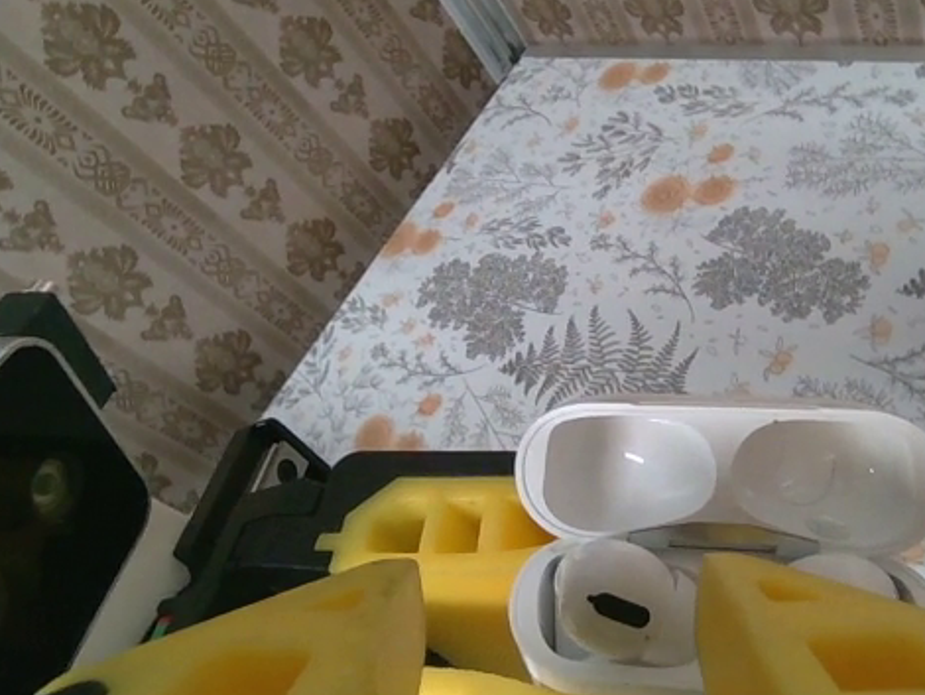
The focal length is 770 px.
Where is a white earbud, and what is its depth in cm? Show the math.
Location: (626, 605)
Edges: (625, 542), (625, 660)
Size in pixels = 660 - 542 = 118 px
Real size: about 1.5 cm
Distance from the camera = focal length * real size / size in pixels = 770 * 1.5 / 118 = 9.8 cm
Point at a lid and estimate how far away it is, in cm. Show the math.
Location: (841, 477)
Edges: (729, 522), (736, 404)
Size in pixels = sqrt((736 - 729)^2 + (522 - 404)^2) = 118 px
Real size: about 1.7 cm
Distance from the camera = focal length * real size / size in pixels = 770 * 1.7 / 118 = 11.1 cm
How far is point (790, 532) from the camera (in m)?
0.11
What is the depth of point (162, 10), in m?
0.64
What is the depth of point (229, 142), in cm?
70.5
